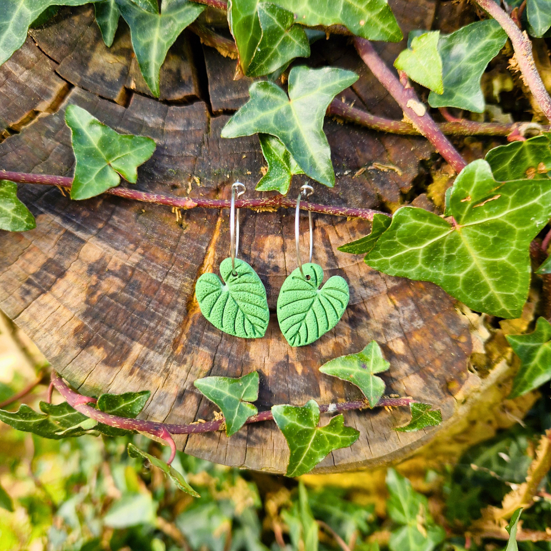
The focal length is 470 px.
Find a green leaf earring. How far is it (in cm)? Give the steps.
Pixel: (307, 296)
Edges: (308, 185), (310, 343)
Apparent size = √((310 − 308)² + (343 − 185)²) = 158 px
Physical size ≈ 4.7 cm
Depth = focal length × physical size ÷ apparent size = 470 × 4.7 ÷ 158 = 14.0 cm
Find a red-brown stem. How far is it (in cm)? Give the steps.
Pixel: (411, 130)
Edges: (326, 112), (548, 130)
Apparent size = √((548 − 326)² + (130 − 112)²) = 223 px
Physical size ≈ 6.9 cm
Depth = focal length × physical size ÷ apparent size = 470 × 6.9 ÷ 223 = 14.5 cm
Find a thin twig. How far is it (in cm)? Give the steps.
Pixel: (410, 104)
Edges: (355, 38), (461, 169)
Apparent size = √((461 − 355)² + (169 − 38)²) = 169 px
Physical size ≈ 5.0 cm
Depth = focal length × physical size ÷ apparent size = 470 × 5.0 ÷ 169 = 13.9 cm
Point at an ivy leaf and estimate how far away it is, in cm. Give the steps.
Pixel: (295, 116)
Edges: (221, 134), (357, 79)
Apparent size = √((357 − 221)² + (134 − 79)²) = 147 px
Physical size ≈ 4.1 cm
Depth = focal length × physical size ÷ apparent size = 470 × 4.1 ÷ 147 = 13.1 cm
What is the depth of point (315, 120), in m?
0.134
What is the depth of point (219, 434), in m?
0.137
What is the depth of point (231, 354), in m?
0.141
